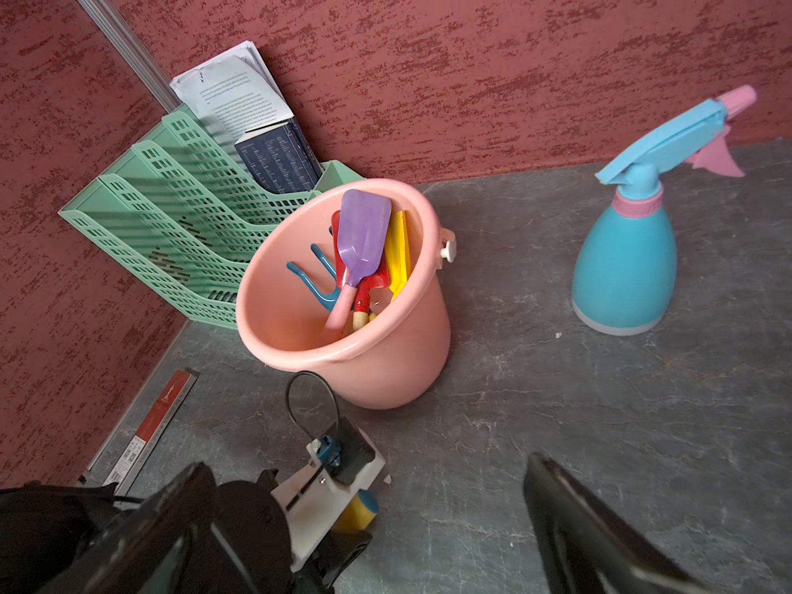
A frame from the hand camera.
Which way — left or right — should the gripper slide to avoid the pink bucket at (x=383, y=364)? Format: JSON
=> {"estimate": "left"}
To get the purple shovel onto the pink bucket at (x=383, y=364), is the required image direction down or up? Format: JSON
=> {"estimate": "down"}
